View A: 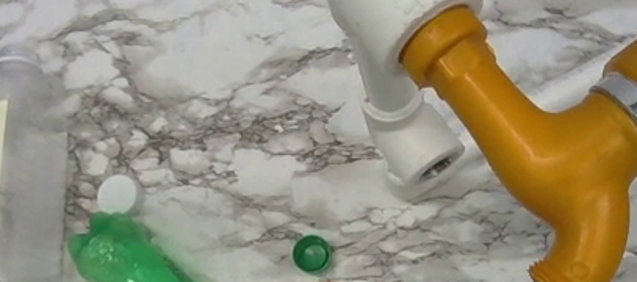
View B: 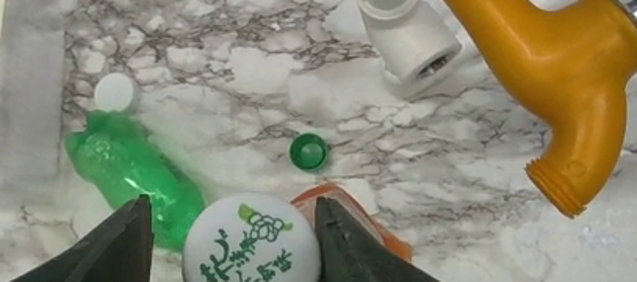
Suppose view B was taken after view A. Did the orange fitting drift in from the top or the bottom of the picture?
the bottom
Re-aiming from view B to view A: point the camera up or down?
up
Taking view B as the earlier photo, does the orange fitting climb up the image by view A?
no
